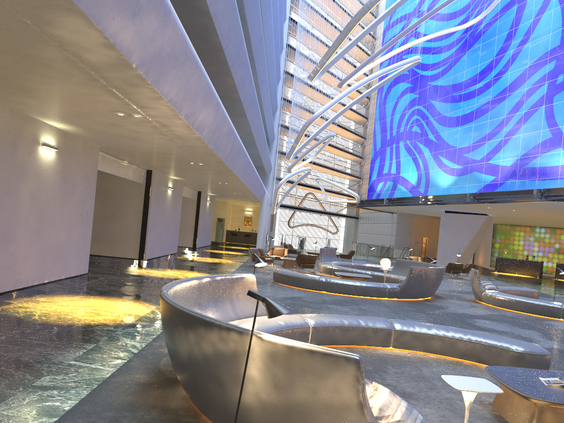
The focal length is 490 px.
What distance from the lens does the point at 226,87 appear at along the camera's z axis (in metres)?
18.2

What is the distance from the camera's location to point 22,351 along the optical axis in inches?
226

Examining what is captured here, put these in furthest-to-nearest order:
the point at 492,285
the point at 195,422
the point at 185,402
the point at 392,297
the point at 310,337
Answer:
the point at 492,285 > the point at 392,297 > the point at 310,337 > the point at 185,402 > the point at 195,422

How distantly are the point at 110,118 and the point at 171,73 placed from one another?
8.89 feet

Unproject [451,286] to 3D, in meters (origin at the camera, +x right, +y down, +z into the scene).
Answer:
(6.93, 2.36, 19.91)

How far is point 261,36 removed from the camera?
1930cm

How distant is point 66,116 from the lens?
932 centimetres

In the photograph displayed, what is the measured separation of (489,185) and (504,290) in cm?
1439

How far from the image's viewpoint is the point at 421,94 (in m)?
37.2

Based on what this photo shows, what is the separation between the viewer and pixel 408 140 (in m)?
38.3

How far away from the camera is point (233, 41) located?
12535 mm

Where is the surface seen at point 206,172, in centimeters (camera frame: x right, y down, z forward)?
(-275, -202, 1774)

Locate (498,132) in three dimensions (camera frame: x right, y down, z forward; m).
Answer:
(12.72, -5.63, 28.72)

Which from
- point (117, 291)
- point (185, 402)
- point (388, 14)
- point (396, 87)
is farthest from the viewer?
point (396, 87)

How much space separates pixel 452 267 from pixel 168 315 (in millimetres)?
22700

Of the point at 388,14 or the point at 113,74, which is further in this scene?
the point at 388,14

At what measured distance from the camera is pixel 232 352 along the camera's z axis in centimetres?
350

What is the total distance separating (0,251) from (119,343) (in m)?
4.09

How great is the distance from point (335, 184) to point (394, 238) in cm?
1122

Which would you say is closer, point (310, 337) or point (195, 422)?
point (195, 422)

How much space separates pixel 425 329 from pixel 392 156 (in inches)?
1360

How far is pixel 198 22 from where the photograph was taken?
12.4m

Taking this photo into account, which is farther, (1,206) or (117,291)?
(117,291)
